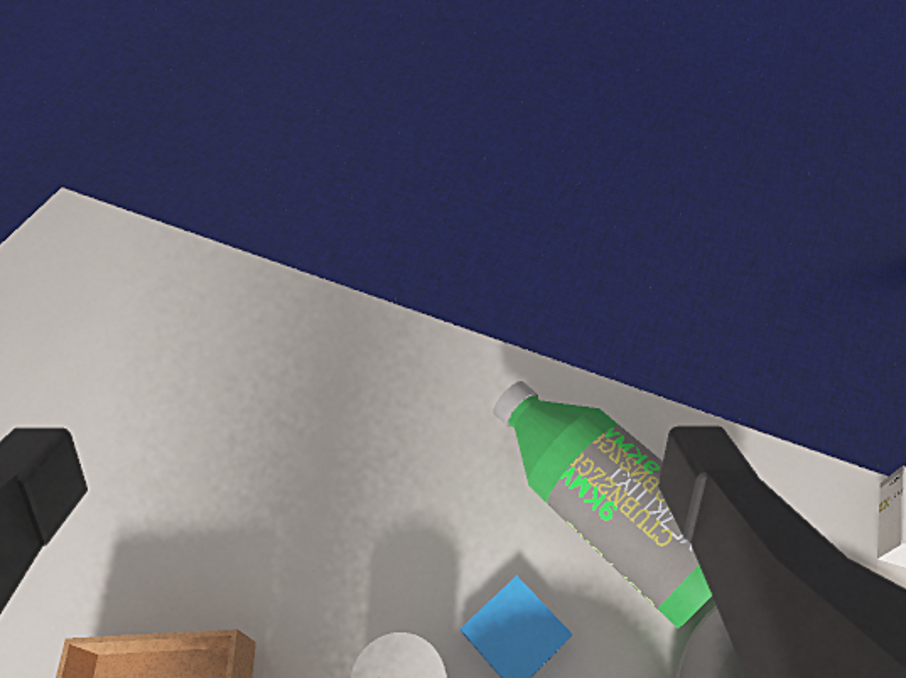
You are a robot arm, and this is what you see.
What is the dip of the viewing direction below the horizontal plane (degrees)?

approximately 54°

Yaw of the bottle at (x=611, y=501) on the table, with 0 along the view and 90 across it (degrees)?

approximately 39°

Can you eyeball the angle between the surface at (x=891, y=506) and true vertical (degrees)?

approximately 0°

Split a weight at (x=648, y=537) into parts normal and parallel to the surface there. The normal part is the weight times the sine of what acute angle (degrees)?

approximately 56°

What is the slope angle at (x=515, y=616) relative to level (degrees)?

approximately 0°

